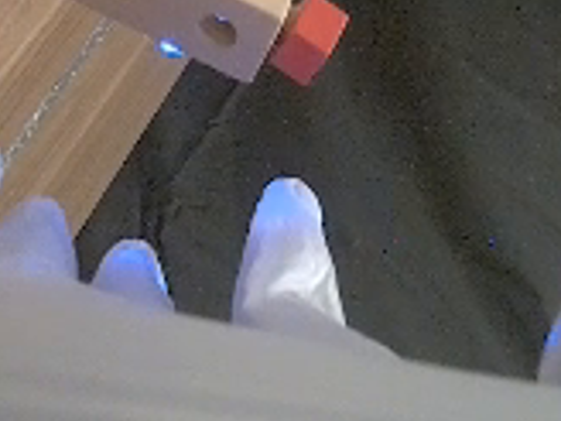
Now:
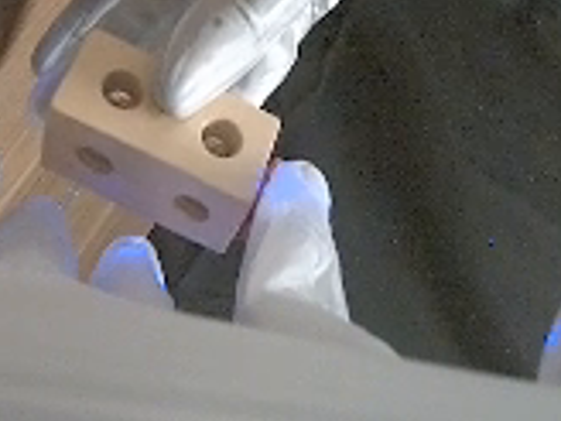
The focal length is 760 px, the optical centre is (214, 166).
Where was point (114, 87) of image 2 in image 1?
out of view
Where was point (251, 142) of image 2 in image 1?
out of view
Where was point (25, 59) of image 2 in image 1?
out of view
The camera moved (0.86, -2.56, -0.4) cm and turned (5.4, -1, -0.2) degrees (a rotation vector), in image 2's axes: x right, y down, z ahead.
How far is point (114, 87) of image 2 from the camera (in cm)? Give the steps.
Match in image 1: out of view, so can't triangulate
Depth by eye: about 24.0 cm
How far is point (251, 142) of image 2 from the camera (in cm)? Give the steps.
Match in image 1: out of view, so can't triangulate
Depth by eye: about 23.6 cm
